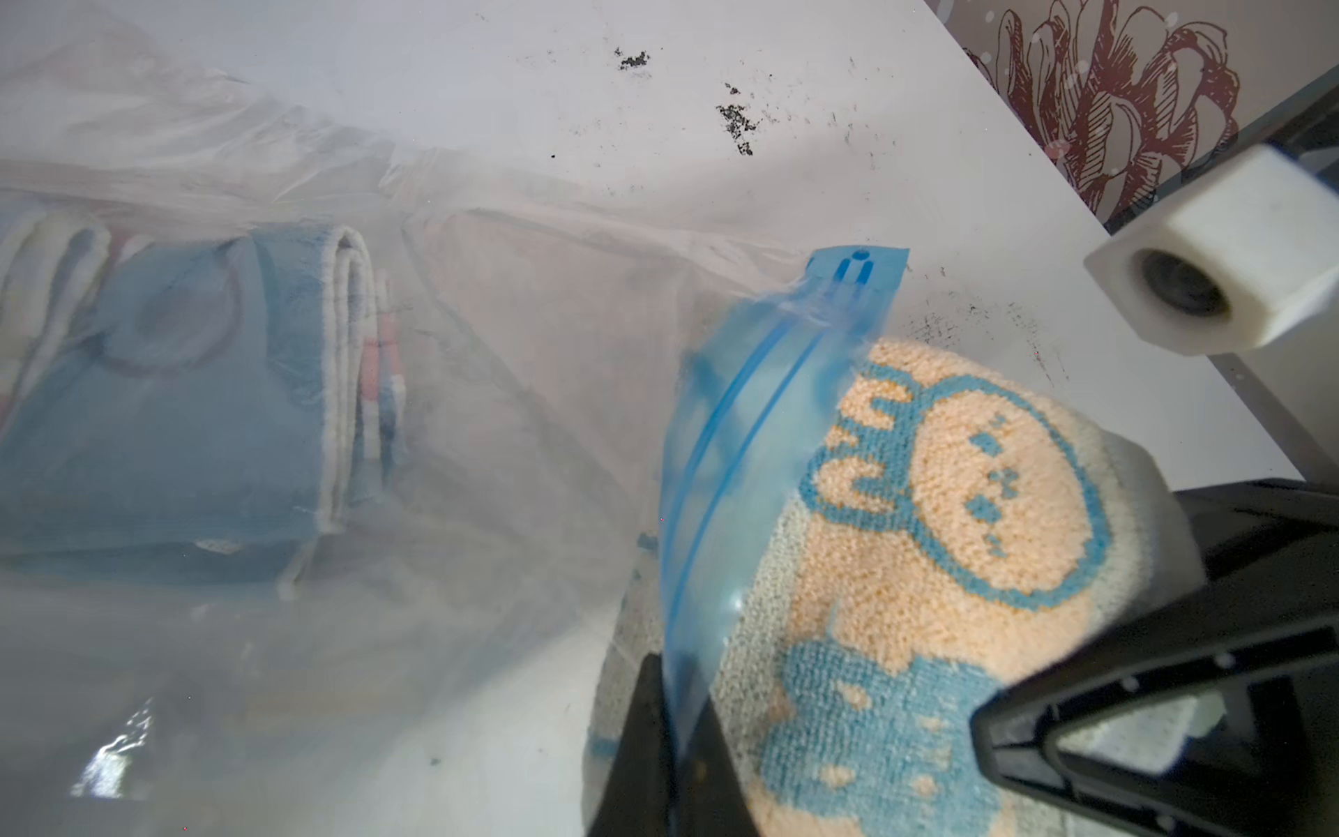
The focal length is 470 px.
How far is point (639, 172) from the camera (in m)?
0.331
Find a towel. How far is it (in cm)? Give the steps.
Location: (192, 437)
Edge pixels: (201, 242), (201, 579)
Span in pixels = 579 - 242 = 337 px
Actual span ~ 14.7 cm
Distance = focal length * actual span / span in pixels = 470 * 14.7 / 337 = 20.5 cm
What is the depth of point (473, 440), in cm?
25.1
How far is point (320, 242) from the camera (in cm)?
22.6
